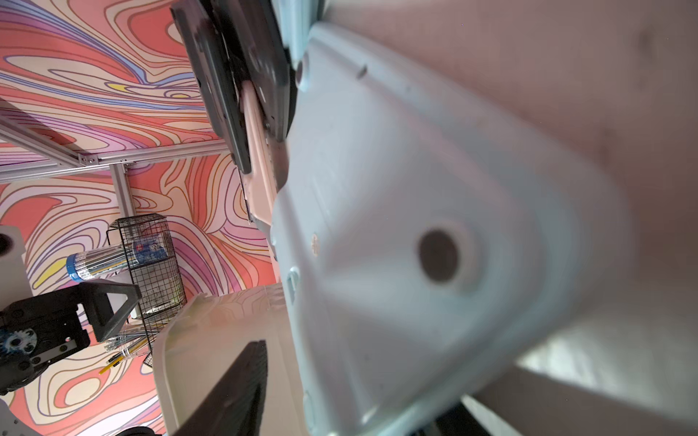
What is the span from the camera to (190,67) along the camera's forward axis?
479 mm

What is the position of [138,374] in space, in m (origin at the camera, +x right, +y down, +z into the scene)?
(-0.588, 0.434, 0.723)

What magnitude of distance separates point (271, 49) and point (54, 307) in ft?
1.151

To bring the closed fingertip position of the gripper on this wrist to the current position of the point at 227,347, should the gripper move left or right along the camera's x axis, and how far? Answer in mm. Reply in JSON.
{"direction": "left", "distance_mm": 105}

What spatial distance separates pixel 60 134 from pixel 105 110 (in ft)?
0.519

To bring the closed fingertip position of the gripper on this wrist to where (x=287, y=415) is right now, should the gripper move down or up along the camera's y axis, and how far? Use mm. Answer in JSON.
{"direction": "down", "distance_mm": 138}

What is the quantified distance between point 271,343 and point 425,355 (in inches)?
9.03

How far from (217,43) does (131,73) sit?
438 millimetres

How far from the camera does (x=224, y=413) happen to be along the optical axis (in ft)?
0.208

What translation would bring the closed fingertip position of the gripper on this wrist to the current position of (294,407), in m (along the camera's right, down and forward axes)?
(-0.045, 0.134, 0.160)

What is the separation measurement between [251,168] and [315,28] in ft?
0.543

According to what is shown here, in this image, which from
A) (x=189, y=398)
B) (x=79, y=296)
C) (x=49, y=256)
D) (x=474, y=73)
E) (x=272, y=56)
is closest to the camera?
(x=474, y=73)

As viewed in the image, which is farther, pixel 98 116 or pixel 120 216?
pixel 120 216

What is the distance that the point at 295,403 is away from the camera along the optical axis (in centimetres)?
25.5

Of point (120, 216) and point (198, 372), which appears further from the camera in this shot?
point (120, 216)

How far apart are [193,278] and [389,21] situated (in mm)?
900

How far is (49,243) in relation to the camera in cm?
67.6

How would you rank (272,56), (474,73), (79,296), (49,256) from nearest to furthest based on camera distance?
(474,73) → (272,56) → (79,296) → (49,256)

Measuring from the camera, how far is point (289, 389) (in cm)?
25.4

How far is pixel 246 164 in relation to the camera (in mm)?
239

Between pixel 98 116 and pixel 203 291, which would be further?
pixel 203 291

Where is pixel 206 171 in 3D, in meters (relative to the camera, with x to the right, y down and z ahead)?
(-0.440, -0.146, 0.825)

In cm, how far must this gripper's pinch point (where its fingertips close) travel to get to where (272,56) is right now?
13.3

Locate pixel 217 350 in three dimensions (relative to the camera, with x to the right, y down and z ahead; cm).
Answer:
(-11.1, 11.6, 22.8)

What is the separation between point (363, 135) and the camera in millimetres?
69

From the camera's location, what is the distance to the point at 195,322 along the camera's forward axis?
0.257m

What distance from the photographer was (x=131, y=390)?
0.715 m
